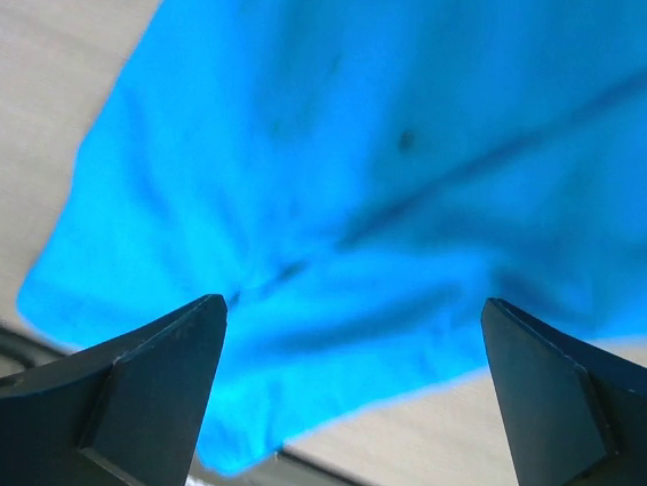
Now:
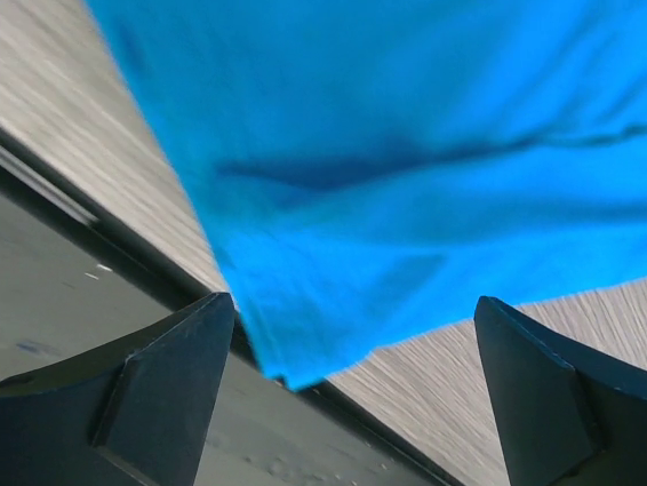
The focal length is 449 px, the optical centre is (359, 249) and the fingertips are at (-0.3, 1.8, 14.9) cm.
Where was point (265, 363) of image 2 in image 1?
[205, 454]
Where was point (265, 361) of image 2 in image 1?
[205, 454]
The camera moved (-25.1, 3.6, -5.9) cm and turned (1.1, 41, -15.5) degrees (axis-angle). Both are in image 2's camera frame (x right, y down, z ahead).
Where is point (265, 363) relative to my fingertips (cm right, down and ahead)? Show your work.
Match in image 1: (205, 454)
Lens distortion: small
Without the rotation = (205, 454) rotated by (-1.1, -41, 15.5) degrees = (-573, 508)
Shift in x = -573 - 265 = -838 px
Pixels from centre = -573 - 359 = -932 px
Depth = (focal length * move right - pixels from centre * move ahead) / shift = (449 * (-25.1) - (-932) * (-5.9)) / (-838) = (-11269.9 - 5498.8) / (-838) = -16768.7 / (-838) = 20.0 cm
Right of the camera = (x - centre x) * depth / focal length = (265 - 359) * 20.0 / 449 = -4.2 cm
Down from the camera = (y - centre y) * depth / focal length = (363 - 249) * 20.0 / 449 = 5.1 cm
From the fingertips = (right, down, depth) - fingertips = (-4.2, 5.1, 20.0) - (-0.3, 1.8, 14.9) = (-3.9, 3.3, 5.1) cm
Would closing now pinch that exact spot? no
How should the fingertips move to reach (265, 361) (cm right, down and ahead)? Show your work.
Match in image 1: (205, 454)
Lens distortion: small
Without the rotation = (205, 454) rotated by (-1.1, -41, 15.5) degrees = (-573, 508)
Shift in x = -573 - 265 = -838 px
Pixels from centre = -573 - 359 = -932 px
Depth = (focal length * move right - pixels from centre * move ahead) / shift = (449 * (-25.1) - (-932) * (-5.9)) / (-838) = (-11269.9 - 5498.8) / (-838) = -16768.7 / (-838) = 20.0 cm
Right of the camera = (x - centre x) * depth / focal length = (265 - 359) * 20.0 / 449 = -4.2 cm
Down from the camera = (y - centre y) * depth / focal length = (361 - 249) * 20.0 / 449 = 5.0 cm
From the fingertips = (right, down, depth) - fingertips = (-4.2, 5.0, 20.0) - (-0.3, 1.8, 14.9) = (-3.9, 3.2, 5.1) cm
Would closing now pinch that exact spot? no
